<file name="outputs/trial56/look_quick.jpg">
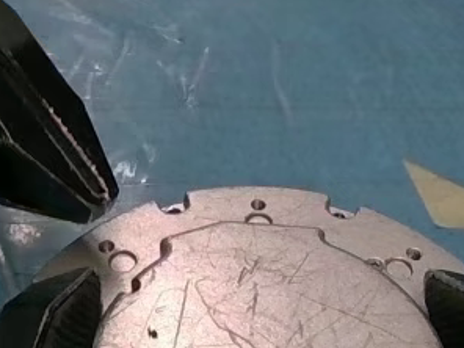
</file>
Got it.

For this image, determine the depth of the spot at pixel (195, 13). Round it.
Estimated at 25 cm.
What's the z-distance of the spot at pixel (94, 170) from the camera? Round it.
Around 10 cm.
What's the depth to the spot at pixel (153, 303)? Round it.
It's about 9 cm away.
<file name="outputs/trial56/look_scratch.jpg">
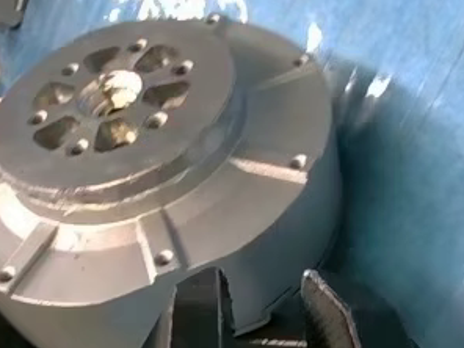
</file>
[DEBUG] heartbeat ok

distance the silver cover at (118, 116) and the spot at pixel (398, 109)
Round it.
Approximately 7 cm.
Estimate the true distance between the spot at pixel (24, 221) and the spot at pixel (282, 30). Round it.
The distance is about 11 cm.
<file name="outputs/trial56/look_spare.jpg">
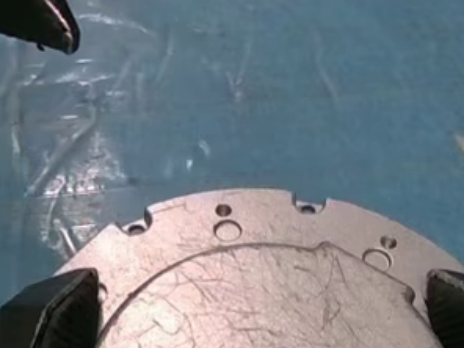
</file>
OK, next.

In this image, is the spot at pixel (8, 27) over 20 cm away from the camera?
No
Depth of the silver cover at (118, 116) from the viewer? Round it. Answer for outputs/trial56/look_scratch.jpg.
13 cm.
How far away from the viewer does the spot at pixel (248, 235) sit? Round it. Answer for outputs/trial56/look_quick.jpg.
It's roughly 11 cm from the lens.
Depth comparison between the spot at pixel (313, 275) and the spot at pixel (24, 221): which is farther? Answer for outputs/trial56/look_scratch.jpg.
Probably the spot at pixel (24, 221).
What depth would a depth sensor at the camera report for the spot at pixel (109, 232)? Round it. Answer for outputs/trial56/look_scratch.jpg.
12 cm from the camera.
